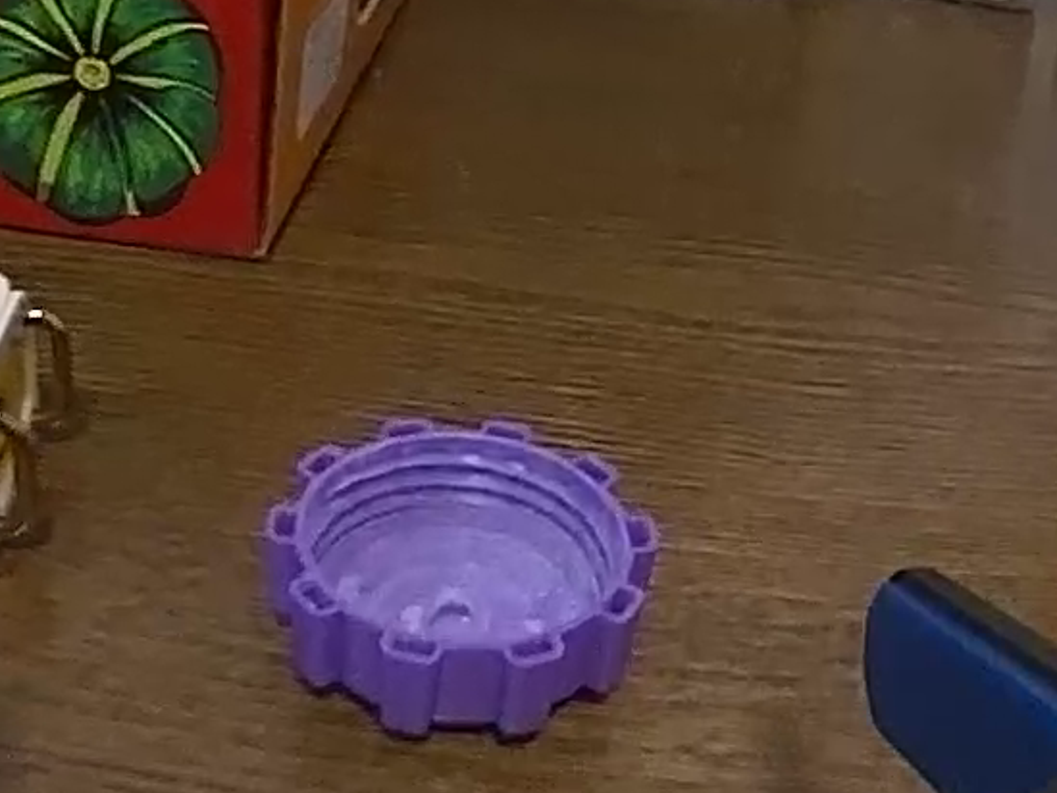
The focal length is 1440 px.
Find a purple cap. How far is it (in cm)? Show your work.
Pixel: (453, 576)
Opposite edges: (263, 575), (650, 583)
Span in pixels = sqrt((650 - 263)^2 + (583 - 575)^2) = 387 px
Physical span: about 5.3 cm
Distance = focal length * physical span / span in pixels = 1440 * 5.3 / 387 = 19.7 cm
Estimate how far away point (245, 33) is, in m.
0.278
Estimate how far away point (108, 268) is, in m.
0.299
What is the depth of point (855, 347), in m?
0.290
